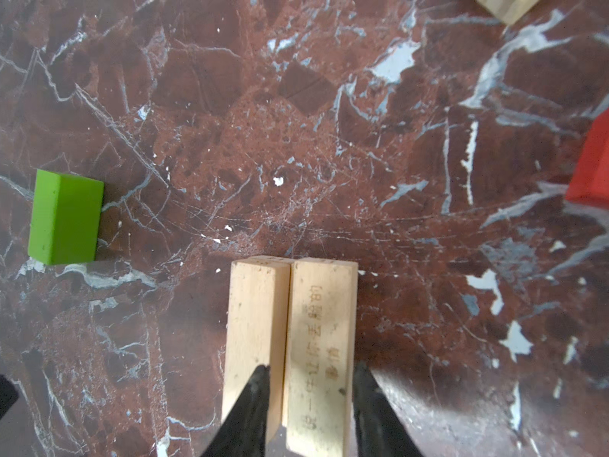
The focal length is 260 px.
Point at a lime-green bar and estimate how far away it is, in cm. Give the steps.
Pixel: (67, 195)
Edges: (59, 264), (71, 175)
Apparent size = √((71 - 59)² + (264 - 175)²) = 90 px
Actual size ≈ 6.1 cm
Distance = focal length × actual size / apparent size = 260 × 6.1 / 90 = 17.6 cm
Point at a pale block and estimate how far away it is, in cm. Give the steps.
Pixel: (323, 280)
Edges: (287, 356), (353, 359)
Apparent size = √((353 - 287)² + (359 - 356)²) = 66 px
Actual size ≈ 2.7 cm
Distance = focal length × actual size / apparent size = 260 × 2.7 / 66 = 10.6 cm
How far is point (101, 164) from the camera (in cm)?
20.6
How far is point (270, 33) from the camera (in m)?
0.15
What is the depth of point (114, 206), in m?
0.20
